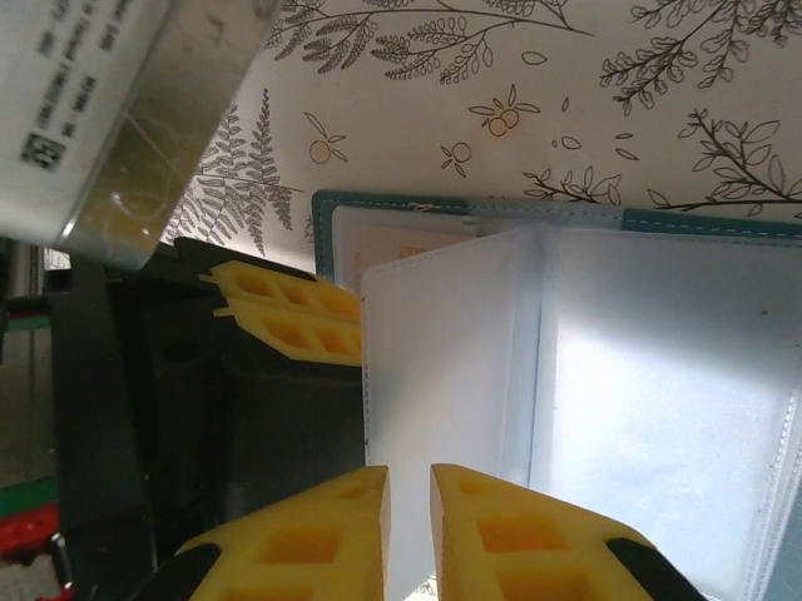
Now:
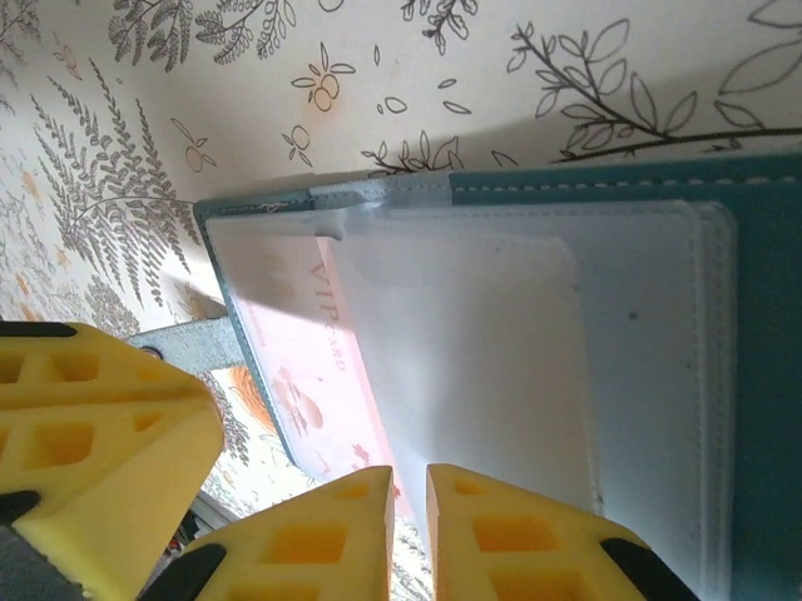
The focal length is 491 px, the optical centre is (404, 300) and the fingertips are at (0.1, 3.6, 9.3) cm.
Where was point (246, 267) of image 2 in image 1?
[373, 255]
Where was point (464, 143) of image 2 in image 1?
[625, 180]
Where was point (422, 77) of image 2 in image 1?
[603, 127]
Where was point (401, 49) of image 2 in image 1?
[590, 105]
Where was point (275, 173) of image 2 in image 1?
[418, 177]
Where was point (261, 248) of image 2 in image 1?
[400, 240]
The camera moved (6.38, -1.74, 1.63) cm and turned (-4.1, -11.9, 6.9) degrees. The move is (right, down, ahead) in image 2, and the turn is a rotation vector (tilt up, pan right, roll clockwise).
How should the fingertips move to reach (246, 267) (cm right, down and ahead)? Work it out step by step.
Same point in image 1: (373, 255)
Lens distortion: small
Without the rotation = (373, 255) rotated by (4.1, 11.9, -6.9) degrees = (468, 217)
Disparity in x = 468 − 246 = 222 px
Pixels from centre = 468 − 404 = 64 px
Depth = (focal length × move right − pixels from centre × move ahead) ÷ disparity = (491 × 6.38 − 64 × 1.63) ÷ 222 = (3132.58 − 104.32) ÷ 222 = 3028.26 ÷ 222 = 13.6 cm
Right of the camera = (x − centre x) × depth ÷ focal length = (246 − 404) × 13.6 ÷ 491 = -4.4 cm
Down from the camera = (y − centre y) × depth ÷ focal length = (267 − 300) × 13.6 ÷ 491 = -0.9 cm
Offset = (right, down, depth) − fingertips = (-4.4, -0.9, 13.6) − (0.1, 3.6, 9.3) = (-4.5, -4.5, 4.3) cm
Between the fingers? no
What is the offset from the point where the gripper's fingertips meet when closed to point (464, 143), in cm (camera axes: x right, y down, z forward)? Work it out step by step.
Same point in image 1: (625, 180)
Lens distortion: small
Without the rotation = (625, 180) rotated by (4.1, 11.9, -6.9) degrees = (748, 87)
Disparity in x = 748 − 464 = 284 px
Pixels from centre = 748 − 404 = 344 px
Depth = (focal length × move right − pixels from centre × move ahead) ÷ disparity = (491 × 6.38 − 344 × 1.63) ÷ 284 = (3132.58 − 560.72) ÷ 284 = 2571.86 ÷ 284 = 9.1 cm
Right of the camera = (x − centre x) × depth ÷ focal length = (464 − 404) × 9.1 ÷ 491 = 1.1 cm
Down from the camera = (y − centre y) × depth ÷ focal length = (143 − 300) × 9.1 ÷ 491 = -2.9 cm
Offset = (right, down, depth) − fingertips = (1.1, -2.9, 9.1) − (0.1, 3.6, 9.3) = (1.0, -6.5, -0.2) cm
Between the fingers? no
